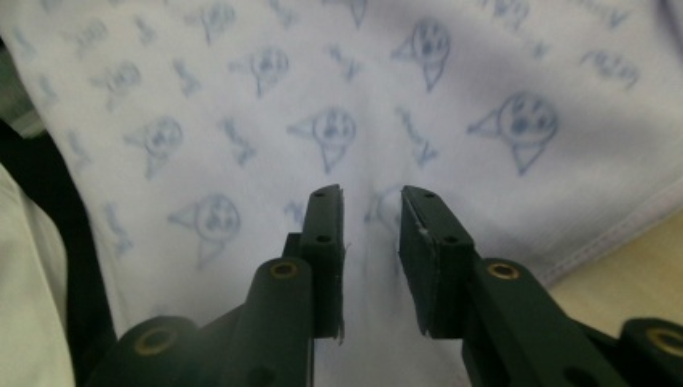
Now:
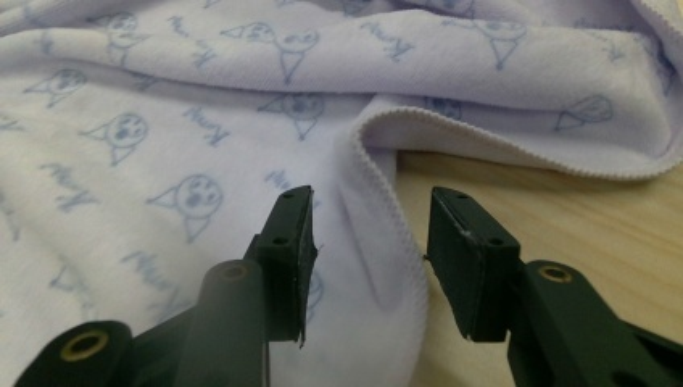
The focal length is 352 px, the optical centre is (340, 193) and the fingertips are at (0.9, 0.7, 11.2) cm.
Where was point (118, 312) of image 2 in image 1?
[492, 31]
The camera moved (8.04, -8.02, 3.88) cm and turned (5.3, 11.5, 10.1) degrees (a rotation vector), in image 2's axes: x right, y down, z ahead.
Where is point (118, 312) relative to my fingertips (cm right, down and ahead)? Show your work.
Same point in image 1: (492, 31)
Lens distortion: small
Without the rotation = (492, 31) rotated by (-5.3, -11.5, -10.1) degrees = (386, 61)
Shift in x = 386 - 118 = 268 px
Pixels from centre = 386 - 340 = 46 px
Depth = (focal length * move right - pixels from centre * move ahead) / shift = (352 * 8.04 - 46 * 3.88) / 268 = (2830.08 - 178.48) / 268 = 2651.6 / 268 = 9.9 cm
Right of the camera = (x - centre x) * depth / focal length = (118 - 340) * 9.9 / 352 = -6.2 cm
Down from the camera = (y - centre y) * depth / focal length = (312 - 193) * 9.9 / 352 = 3.3 cm
From the fingertips = (right, down, depth) - fingertips = (-6.2, 3.3, 9.9) - (0.9, 0.7, 11.2) = (-7.1, 2.6, -1.3) cm
Is that point where the fingertips would close? no
